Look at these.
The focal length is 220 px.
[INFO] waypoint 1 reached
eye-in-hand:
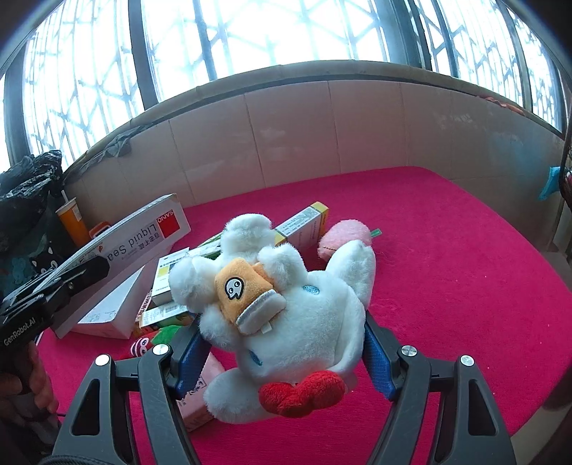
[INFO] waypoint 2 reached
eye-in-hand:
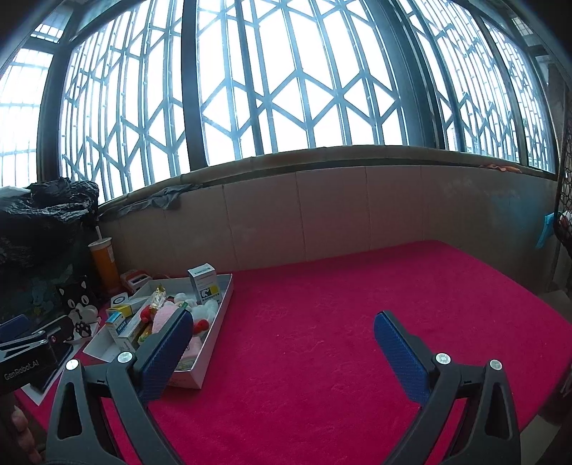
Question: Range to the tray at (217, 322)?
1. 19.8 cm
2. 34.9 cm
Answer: 2

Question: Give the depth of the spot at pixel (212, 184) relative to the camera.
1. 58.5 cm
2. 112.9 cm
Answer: 1

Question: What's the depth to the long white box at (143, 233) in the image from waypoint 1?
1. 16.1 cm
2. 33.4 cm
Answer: 1

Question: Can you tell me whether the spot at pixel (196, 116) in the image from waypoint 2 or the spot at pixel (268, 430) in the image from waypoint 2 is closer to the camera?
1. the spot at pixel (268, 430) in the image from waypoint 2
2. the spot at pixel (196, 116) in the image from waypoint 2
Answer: 1

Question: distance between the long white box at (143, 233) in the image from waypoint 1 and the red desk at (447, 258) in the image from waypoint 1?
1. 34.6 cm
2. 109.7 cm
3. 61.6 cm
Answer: 1

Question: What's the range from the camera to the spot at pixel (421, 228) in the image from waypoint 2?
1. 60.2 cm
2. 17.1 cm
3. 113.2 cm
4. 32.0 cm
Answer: 1

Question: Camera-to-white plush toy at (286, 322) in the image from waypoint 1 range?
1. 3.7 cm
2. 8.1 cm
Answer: 2

